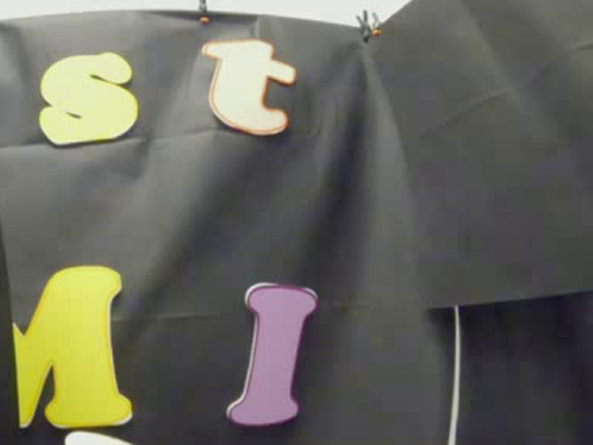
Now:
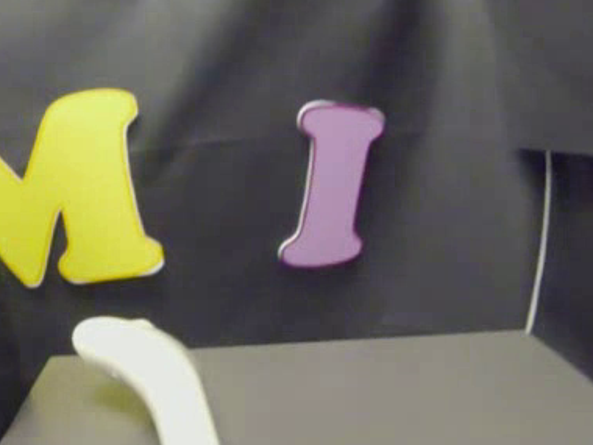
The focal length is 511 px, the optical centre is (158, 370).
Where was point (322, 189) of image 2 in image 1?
[264, 359]
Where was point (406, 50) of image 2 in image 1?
[338, 230]
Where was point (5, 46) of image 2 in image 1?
[27, 215]
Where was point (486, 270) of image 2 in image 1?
[405, 419]
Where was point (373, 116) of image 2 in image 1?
[308, 294]
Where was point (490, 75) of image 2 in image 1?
[409, 250]
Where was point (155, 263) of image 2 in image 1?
[124, 415]
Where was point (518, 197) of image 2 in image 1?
[432, 355]
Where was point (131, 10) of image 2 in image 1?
[124, 195]
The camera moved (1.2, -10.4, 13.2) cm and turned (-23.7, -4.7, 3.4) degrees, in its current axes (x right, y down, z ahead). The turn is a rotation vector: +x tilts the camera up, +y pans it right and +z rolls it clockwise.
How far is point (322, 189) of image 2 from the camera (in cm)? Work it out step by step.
Same point in image 1: (264, 359)
Lens distortion: too large to triangulate
Estimated depth ≈ 71.6 cm
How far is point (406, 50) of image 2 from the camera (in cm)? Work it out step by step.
Same point in image 1: (338, 230)
Lens distortion: too large to triangulate
Estimated depth ≈ 58.4 cm
